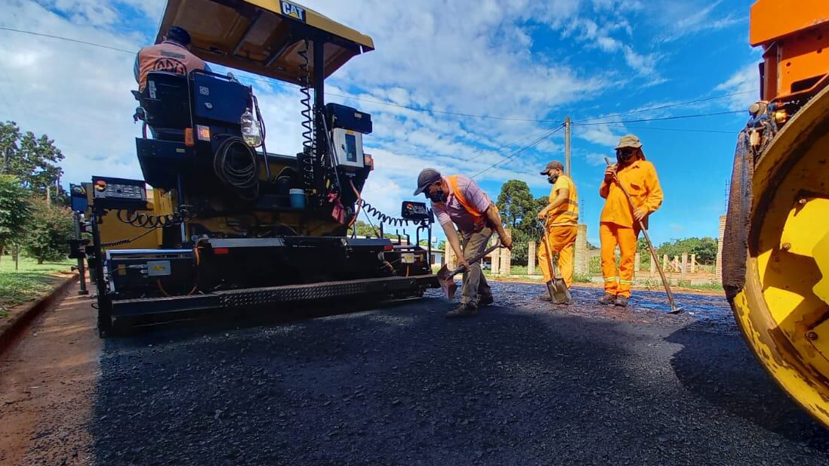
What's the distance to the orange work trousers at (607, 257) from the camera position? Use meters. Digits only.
5.05
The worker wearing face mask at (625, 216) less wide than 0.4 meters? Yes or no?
no
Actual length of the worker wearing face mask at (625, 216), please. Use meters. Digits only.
1.80
